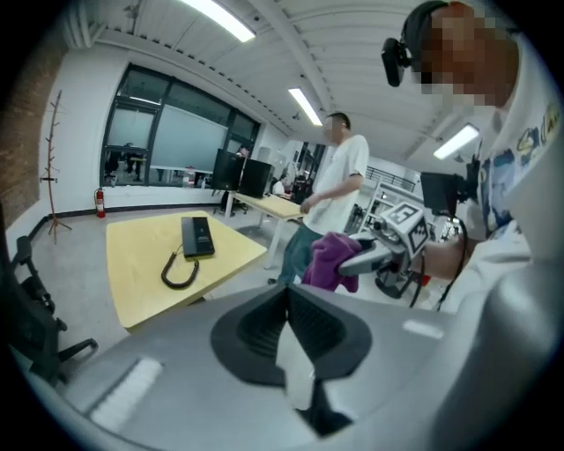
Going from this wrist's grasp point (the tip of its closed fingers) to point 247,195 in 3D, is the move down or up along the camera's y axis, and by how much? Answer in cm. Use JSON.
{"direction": "up", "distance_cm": 39.2}

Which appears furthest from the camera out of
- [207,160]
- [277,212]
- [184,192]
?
[207,160]

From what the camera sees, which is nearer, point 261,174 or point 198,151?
point 261,174

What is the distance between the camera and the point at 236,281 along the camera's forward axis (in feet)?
4.049

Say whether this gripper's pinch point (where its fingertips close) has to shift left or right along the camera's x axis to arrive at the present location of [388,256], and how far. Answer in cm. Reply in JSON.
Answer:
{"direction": "right", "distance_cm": 17.3}

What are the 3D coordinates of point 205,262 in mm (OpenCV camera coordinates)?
(-271, 145, 421)

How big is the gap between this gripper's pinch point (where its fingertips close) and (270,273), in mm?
1502

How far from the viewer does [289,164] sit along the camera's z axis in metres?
4.424

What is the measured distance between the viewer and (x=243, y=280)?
1278 millimetres

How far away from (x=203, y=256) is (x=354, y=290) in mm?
488

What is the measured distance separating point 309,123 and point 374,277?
3950mm

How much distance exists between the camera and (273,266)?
1639 millimetres

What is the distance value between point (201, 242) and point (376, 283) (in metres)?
2.626

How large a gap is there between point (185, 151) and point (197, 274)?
2974 millimetres

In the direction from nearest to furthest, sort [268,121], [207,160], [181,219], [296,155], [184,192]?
[181,219] → [184,192] → [207,160] → [268,121] → [296,155]

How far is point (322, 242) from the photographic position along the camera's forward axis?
0.229 meters

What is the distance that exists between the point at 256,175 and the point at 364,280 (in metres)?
2.325

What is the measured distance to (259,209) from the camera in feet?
4.920

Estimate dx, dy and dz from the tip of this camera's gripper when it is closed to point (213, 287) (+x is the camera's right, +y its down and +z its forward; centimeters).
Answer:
(-22.4, 15.3, 25.5)

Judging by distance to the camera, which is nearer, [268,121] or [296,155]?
[268,121]

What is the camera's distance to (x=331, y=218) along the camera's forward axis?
848 millimetres

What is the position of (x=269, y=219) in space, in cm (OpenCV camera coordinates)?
(-33.6, -5.2, 330.8)

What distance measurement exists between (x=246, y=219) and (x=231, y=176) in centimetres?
148.3

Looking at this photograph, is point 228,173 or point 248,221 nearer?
point 228,173

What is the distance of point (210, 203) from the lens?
2973 millimetres

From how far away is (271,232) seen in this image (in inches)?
105.12

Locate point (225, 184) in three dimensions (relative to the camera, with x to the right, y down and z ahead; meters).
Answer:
(-0.673, -0.438, 1.458)
